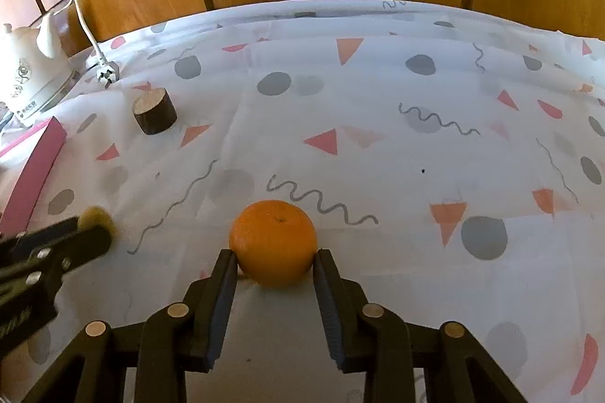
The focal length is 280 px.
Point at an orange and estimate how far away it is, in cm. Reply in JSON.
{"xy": [274, 243], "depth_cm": 10.7}
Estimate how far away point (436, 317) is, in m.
0.10
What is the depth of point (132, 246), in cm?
15.4
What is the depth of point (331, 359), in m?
0.10
